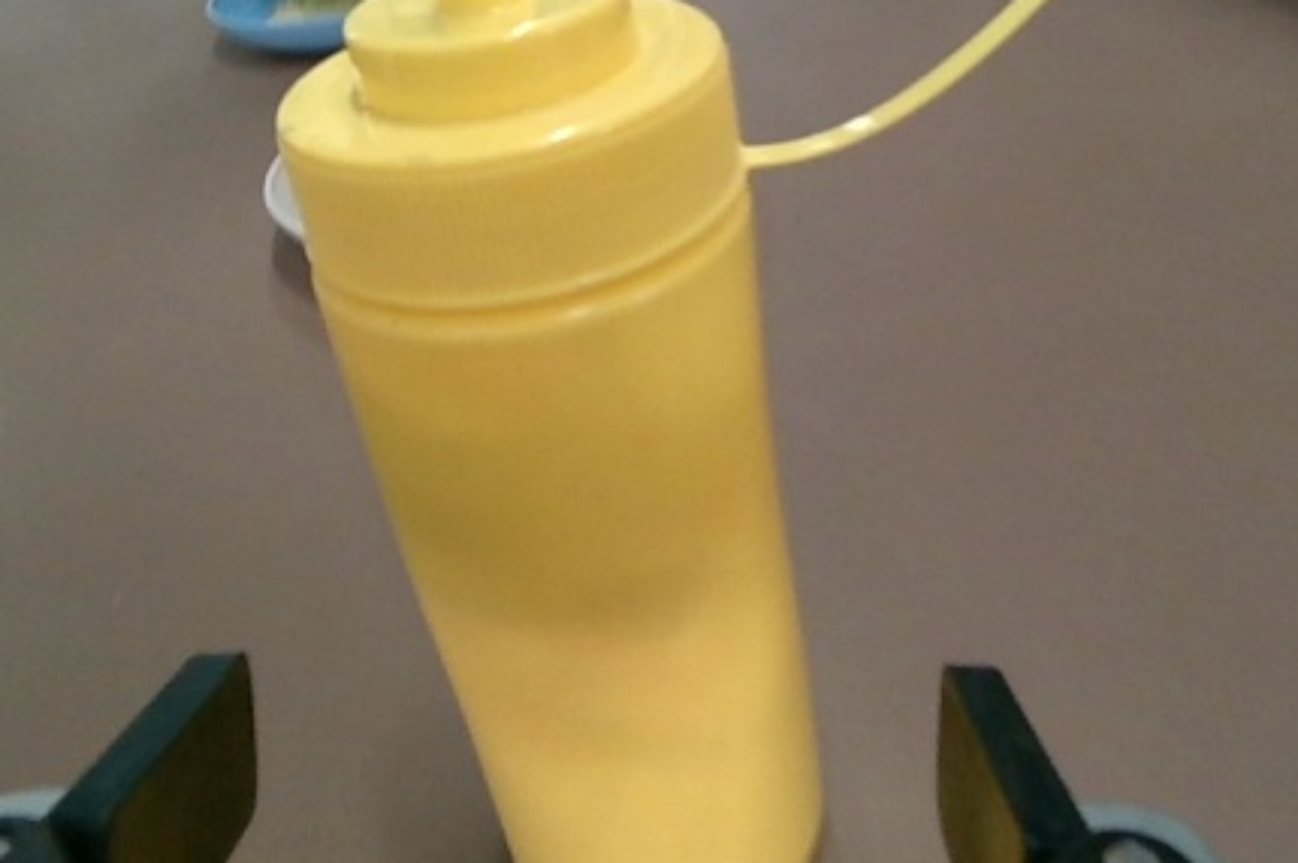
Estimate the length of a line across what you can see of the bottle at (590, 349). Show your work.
Real size ~ 5.4 cm
Edges: (357, 407), (755, 309)
Size in the image = sqrt((755 - 357)**2 + (407 - 309)**2) = 410 px
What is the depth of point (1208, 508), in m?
0.292
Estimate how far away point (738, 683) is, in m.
0.183
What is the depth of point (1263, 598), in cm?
26.5
